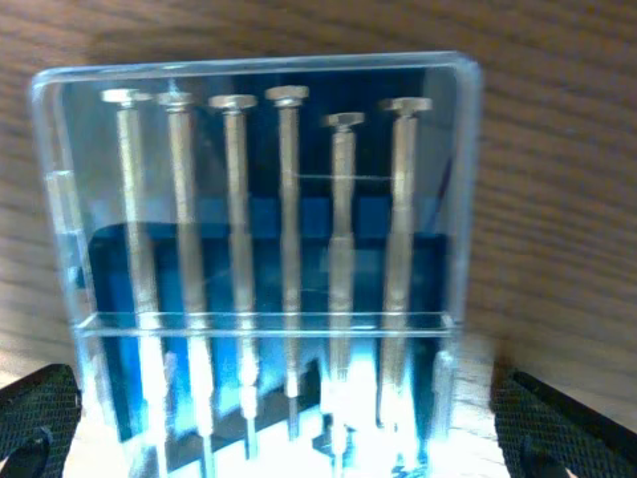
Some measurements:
1. Report the depth value at point <617, 432>. In centimetres, please. A rough figure will do.
7
2. Depth reading at point <193, 448>? In centimetres, please. A rough figure will do.
10
3. depth of point <365, 422>
In centimetres, please. A rough figure will do.
10
4. Estimate the camera's range to point <438, 314>. In centimetres, please. A rough figure will do.
9
5. Is it more than 20 centimeters from the camera to point <279, 311>?
nope
